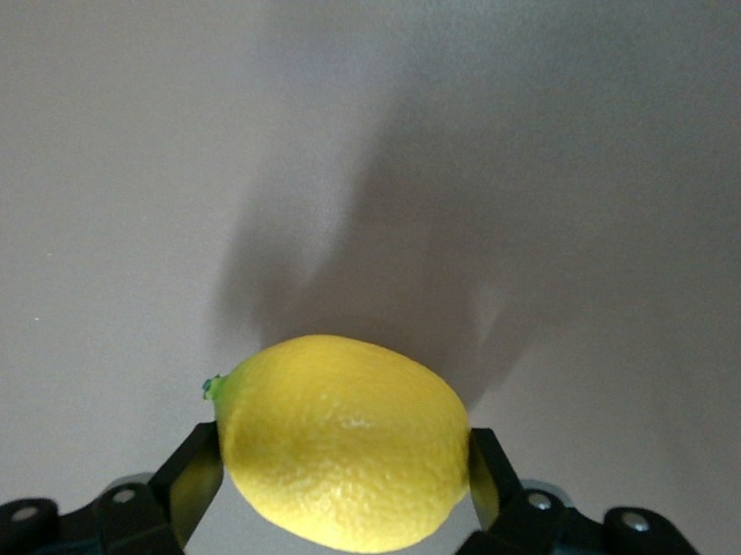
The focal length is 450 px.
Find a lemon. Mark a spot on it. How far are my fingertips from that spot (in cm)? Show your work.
Where the fingertips would meet: pixel (345, 451), depth ≈ 16.4 cm
Lemon: pixel (343, 438), depth ≈ 12.3 cm
Ahead = object depth - fingertip depth = 12.3 - 16.4 = -4.1 cm
Right of the fingertips ≈ 0.2 cm
Down from the fingertips ≈ -1.9 cm
Straight-line distance = √(ahead² + right² + down²) = √((-4.1)² + 0.2² + (-1.9)²) = 4.5 cm
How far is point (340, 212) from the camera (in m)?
0.165
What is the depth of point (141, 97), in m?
0.160
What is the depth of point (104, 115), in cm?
16.2
